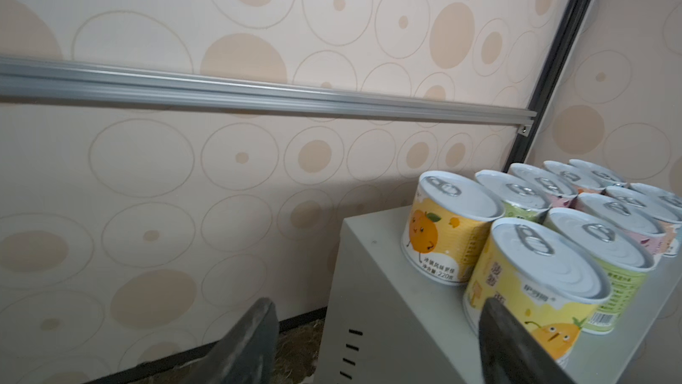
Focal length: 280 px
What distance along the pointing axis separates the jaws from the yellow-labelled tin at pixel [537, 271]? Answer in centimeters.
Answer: 6.2 cm from the fingertips.
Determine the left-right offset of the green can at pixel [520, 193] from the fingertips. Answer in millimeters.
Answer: About 146 mm right, I think.
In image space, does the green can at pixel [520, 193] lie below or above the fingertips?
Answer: In the image, the green can at pixel [520, 193] is above the fingertips.
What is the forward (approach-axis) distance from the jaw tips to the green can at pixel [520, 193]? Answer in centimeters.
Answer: The green can at pixel [520, 193]: 17.3 cm.
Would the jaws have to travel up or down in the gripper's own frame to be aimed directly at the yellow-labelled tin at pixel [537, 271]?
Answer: The gripper should go down.
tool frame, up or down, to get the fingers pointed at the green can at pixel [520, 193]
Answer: Move the gripper down.
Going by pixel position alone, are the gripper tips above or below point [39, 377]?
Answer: The gripper tips appear above point [39, 377] in the camera image.
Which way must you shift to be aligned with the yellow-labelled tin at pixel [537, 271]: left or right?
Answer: Right, that's it.
